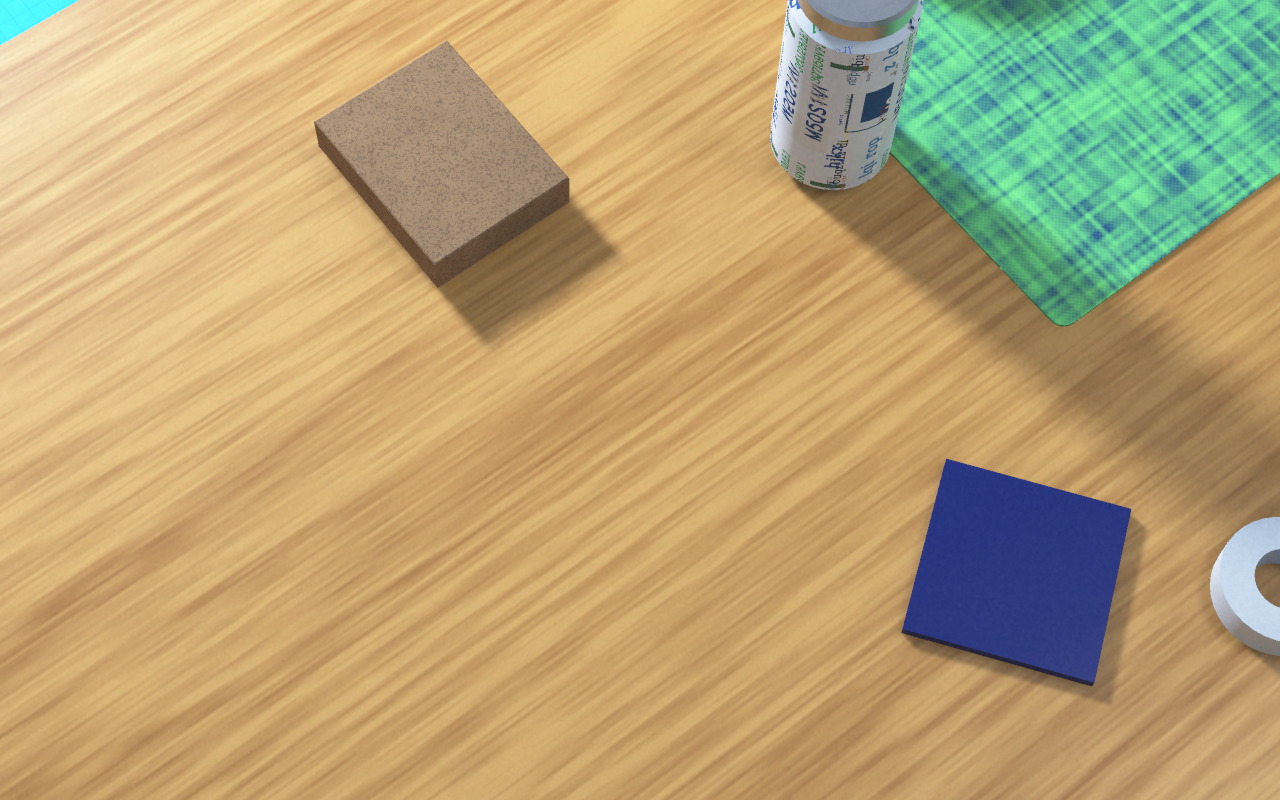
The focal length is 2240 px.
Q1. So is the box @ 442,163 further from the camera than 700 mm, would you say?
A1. yep

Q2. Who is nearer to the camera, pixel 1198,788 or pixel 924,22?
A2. pixel 1198,788

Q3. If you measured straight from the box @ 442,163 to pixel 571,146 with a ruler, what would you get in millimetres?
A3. roughly 78 mm

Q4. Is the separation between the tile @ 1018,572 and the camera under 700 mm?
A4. nope

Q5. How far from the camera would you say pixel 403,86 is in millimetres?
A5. roughly 1203 mm

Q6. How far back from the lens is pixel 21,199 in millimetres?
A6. roughly 1197 mm

